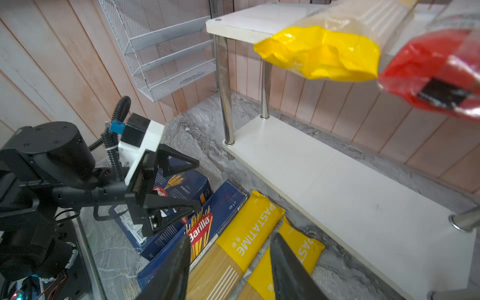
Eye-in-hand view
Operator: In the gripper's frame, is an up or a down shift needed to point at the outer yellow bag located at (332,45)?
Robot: For pointing at the outer yellow bag located at (332,45), the required vertical shift in the gripper's frame is up.
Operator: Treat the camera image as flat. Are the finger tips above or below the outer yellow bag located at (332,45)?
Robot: In the camera image, the finger tips are below the outer yellow bag located at (332,45).
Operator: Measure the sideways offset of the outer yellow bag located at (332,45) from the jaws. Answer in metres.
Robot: Close to 0.075 metres right.
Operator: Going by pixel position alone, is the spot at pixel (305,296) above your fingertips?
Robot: No.
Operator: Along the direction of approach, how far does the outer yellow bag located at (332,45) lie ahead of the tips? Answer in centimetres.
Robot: The outer yellow bag located at (332,45) is 7.2 centimetres ahead.
